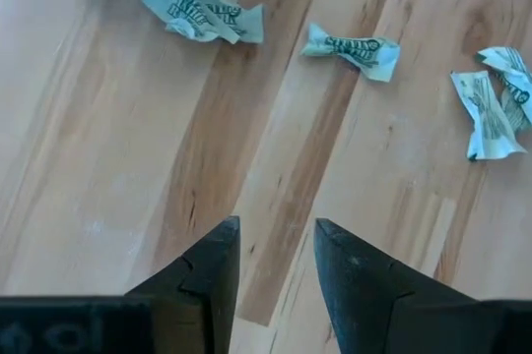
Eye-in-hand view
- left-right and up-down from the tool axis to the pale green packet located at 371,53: right by 2.5 inches, up by 2.4 inches
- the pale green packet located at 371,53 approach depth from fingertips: 4.4 inches
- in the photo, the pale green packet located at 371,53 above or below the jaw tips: above
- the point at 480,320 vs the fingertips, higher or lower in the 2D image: lower
